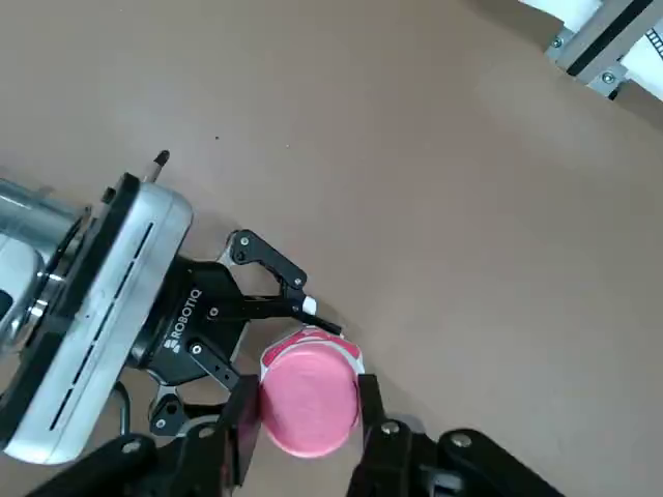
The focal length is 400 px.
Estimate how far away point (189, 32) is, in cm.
39.6
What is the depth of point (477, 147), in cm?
37.3
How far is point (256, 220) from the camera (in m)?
0.367
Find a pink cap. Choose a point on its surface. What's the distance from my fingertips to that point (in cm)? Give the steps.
Where the fingertips would meet: pixel (310, 390), depth ≈ 15.6 cm
Pink cap: pixel (309, 383), depth ≈ 15.0 cm
Ahead = object depth − fingertip depth = 15.0 − 15.6 = -0.6 cm
Right of the fingertips ≈ 0.0 cm
Down from the fingertips ≈ -0.5 cm
Straight-line distance = √(ahead² + right² + down²) = √((-0.6)² + 0.0² + (-0.5)²) = 0.8 cm
